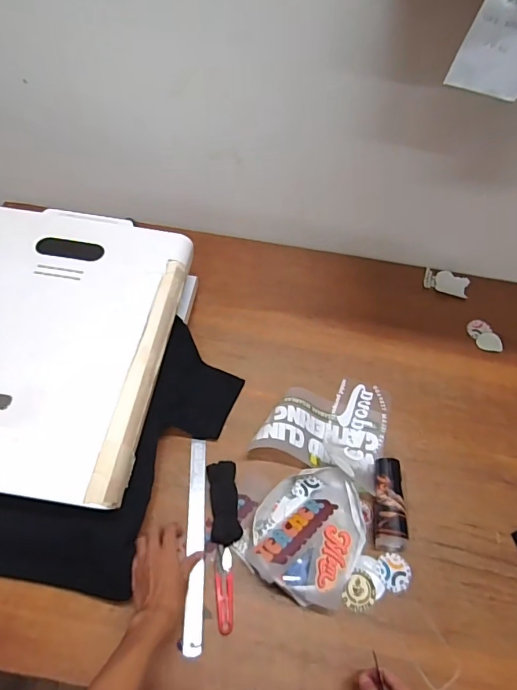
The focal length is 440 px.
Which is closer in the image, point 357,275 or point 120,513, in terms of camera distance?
point 120,513

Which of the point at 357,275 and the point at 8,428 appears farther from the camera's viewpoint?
the point at 357,275

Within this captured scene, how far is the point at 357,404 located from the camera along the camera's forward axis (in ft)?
2.861

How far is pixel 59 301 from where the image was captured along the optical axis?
0.745 m

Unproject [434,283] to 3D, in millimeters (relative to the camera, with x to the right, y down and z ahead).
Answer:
(420, -146, 1058)

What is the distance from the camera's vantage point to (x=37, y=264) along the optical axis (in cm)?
78.2

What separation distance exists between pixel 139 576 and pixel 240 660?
19.0 cm

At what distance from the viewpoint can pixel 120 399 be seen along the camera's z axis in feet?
2.150

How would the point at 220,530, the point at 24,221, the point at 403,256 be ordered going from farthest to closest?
the point at 403,256 > the point at 24,221 > the point at 220,530

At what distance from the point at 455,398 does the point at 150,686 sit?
0.718 m

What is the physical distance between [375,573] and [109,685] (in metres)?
0.428

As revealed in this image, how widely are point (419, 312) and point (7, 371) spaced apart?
2.719ft

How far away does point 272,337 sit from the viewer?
0.945 metres

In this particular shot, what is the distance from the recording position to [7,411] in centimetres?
63.9

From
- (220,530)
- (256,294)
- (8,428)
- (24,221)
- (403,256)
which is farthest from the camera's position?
(403,256)

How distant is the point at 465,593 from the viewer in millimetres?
708

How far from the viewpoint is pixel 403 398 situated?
892 mm

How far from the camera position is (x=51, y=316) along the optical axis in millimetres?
726

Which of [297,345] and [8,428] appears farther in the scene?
[297,345]

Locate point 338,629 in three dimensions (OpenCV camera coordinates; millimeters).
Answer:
(120, 429, 668)

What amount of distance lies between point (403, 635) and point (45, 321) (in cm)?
74.1

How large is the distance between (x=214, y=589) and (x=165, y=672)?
118mm

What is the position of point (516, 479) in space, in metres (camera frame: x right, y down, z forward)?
(0.473, 0.247, 0.812)
